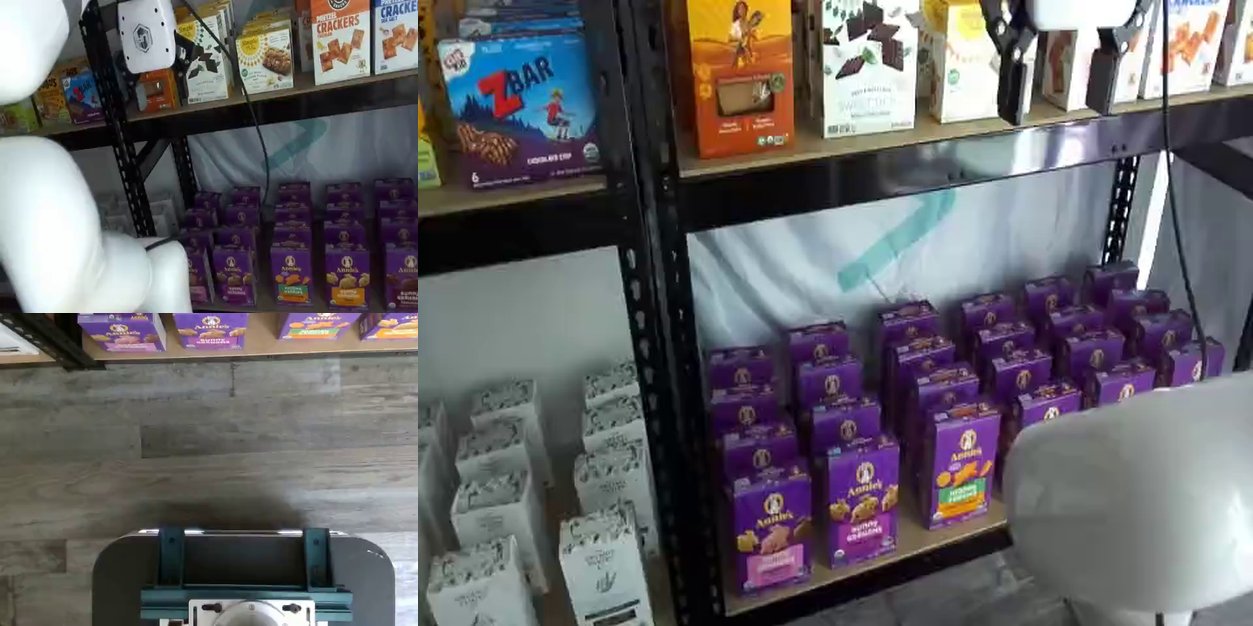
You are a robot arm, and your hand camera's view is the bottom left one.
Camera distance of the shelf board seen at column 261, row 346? 92.0 cm.
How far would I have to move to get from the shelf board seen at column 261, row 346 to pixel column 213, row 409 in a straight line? 18.6 cm.
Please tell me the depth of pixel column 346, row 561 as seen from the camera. 65.9 cm.
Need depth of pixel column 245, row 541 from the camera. 65.7 cm.
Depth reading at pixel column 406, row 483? 97.2 cm.
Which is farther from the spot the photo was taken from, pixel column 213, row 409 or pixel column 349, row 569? Pixel column 213, row 409.
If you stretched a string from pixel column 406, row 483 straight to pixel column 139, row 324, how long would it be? 71.7 cm.
